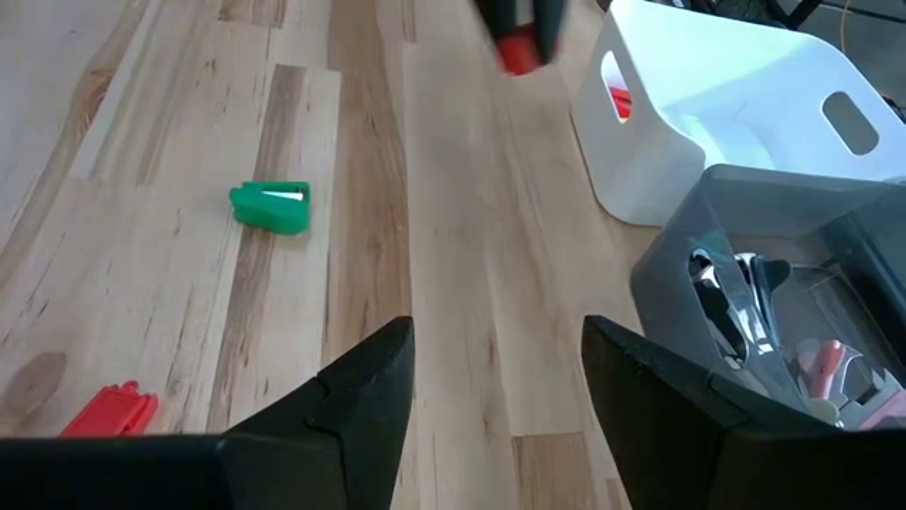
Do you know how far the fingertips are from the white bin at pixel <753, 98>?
38.8cm

